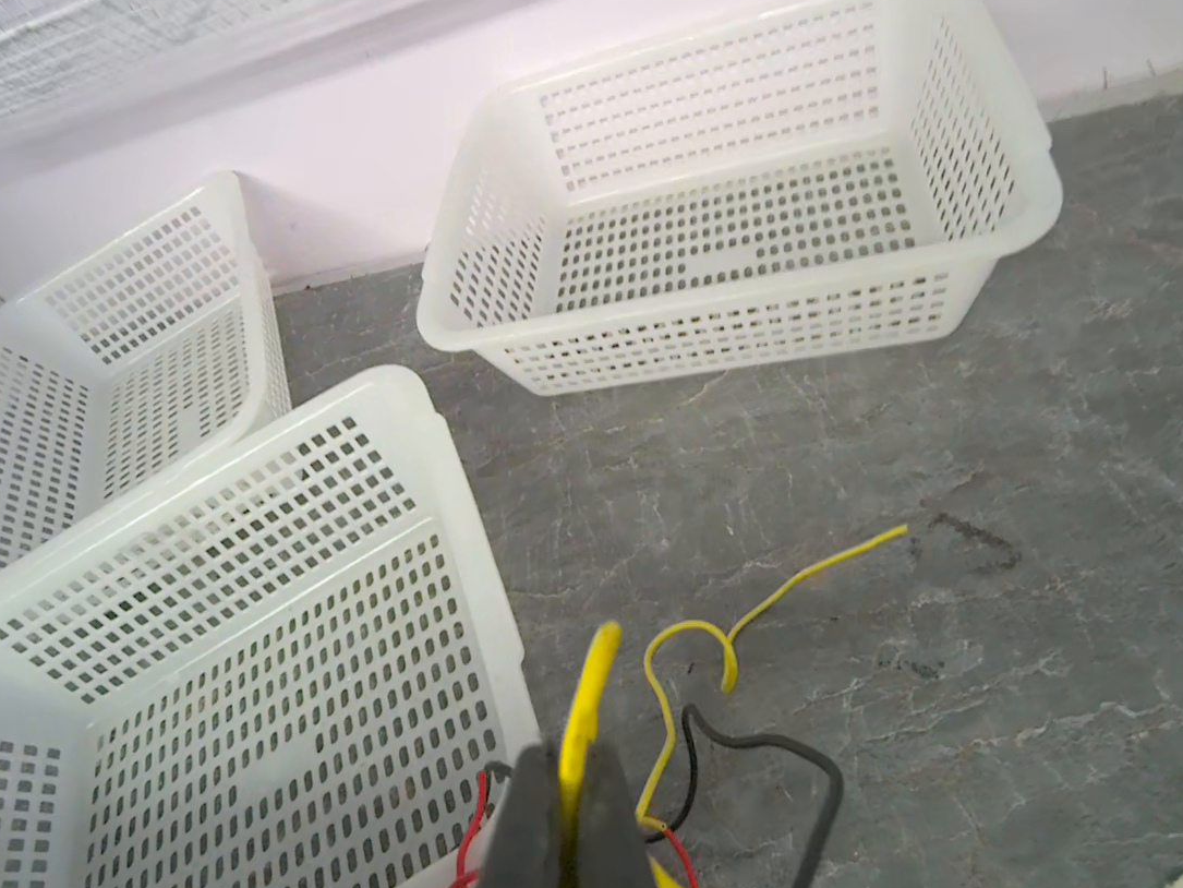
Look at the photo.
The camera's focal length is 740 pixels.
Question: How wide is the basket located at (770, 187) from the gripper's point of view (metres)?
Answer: 0.350

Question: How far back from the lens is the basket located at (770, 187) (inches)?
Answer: 22.1

